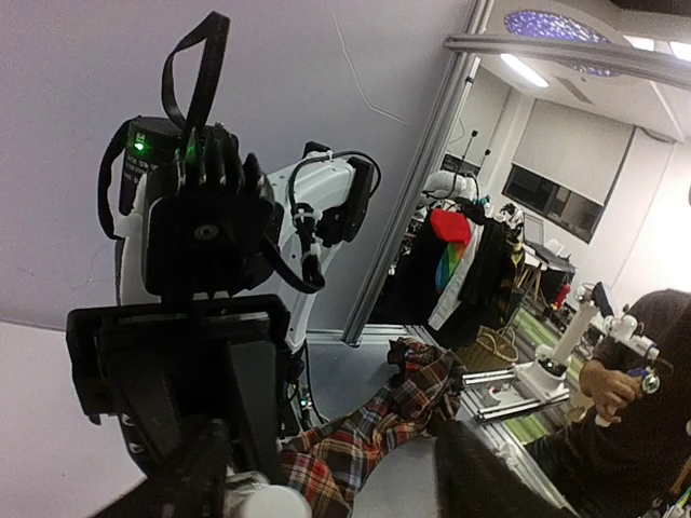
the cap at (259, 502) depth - 95 mm
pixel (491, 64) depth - 4494 mm
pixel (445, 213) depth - 1468 mm
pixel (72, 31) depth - 407 mm
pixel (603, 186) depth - 3846 mm
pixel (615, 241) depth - 3702 mm
